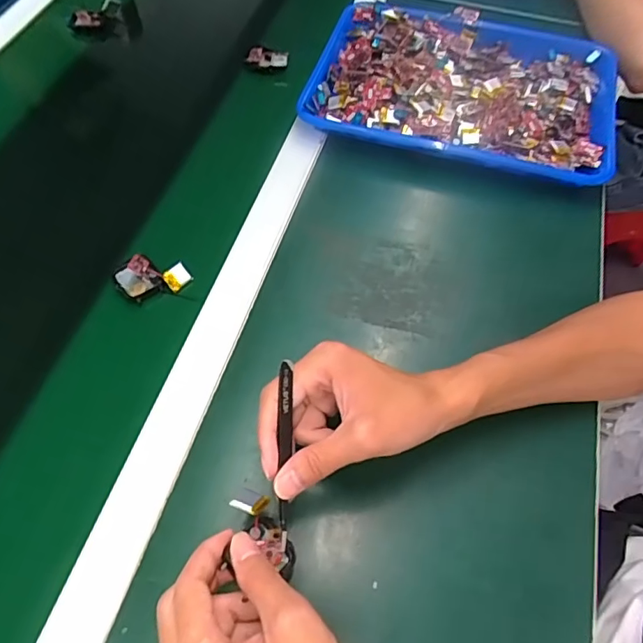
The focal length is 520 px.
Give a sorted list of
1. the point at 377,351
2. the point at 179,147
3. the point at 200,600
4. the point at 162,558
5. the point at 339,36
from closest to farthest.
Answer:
the point at 200,600
the point at 162,558
the point at 377,351
the point at 339,36
the point at 179,147

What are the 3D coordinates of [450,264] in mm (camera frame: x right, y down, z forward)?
(121, -53, 495)

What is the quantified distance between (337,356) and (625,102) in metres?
0.756

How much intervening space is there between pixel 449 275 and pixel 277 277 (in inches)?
6.27

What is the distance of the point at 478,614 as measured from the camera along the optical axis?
339 millimetres

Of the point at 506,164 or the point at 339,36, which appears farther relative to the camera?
the point at 339,36

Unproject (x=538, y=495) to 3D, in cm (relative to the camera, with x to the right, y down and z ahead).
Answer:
(15.6, 12.5, 37.4)

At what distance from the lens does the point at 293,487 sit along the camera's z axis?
0.318 m

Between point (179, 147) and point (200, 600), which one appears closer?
point (200, 600)

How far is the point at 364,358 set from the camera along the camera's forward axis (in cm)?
34.1

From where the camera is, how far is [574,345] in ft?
1.245

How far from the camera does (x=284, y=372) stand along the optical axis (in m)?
0.330

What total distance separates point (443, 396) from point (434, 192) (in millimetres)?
298

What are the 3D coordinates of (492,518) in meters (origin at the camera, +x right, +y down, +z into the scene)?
(0.121, 0.140, 0.369)

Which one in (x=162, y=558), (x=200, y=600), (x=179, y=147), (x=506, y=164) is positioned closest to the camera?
(x=200, y=600)

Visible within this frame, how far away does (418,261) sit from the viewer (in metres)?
0.495

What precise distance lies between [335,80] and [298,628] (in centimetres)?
55.0

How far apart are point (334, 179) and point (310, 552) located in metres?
0.367

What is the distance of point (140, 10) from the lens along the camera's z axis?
2.092 m

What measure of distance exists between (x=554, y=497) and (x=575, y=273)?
21.5 centimetres

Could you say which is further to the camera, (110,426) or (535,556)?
(110,426)

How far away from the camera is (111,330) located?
462mm

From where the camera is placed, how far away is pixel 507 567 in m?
0.352
